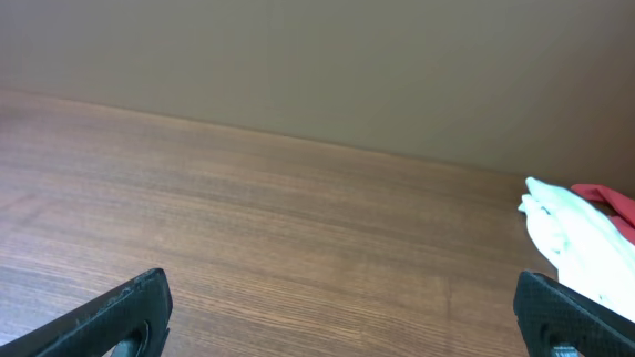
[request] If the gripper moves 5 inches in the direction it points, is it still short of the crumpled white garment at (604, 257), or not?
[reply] Yes.
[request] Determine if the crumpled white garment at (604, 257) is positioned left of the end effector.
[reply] No.
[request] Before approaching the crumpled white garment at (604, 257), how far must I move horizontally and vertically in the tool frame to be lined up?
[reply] 10.7 inches to the right and 7.4 inches down.
